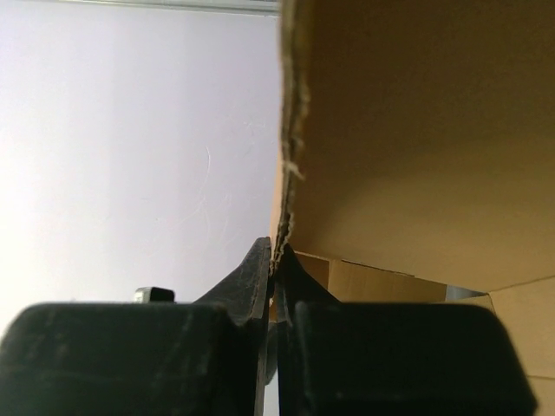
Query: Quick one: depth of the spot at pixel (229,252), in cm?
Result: about 66.0 centimetres
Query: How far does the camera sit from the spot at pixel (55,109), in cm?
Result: about 64.3 centimetres
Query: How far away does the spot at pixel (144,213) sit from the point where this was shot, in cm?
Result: about 65.3 centimetres
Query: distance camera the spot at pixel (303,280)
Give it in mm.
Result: about 98 millimetres
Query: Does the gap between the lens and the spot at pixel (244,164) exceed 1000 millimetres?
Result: no
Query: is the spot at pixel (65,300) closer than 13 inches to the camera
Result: no
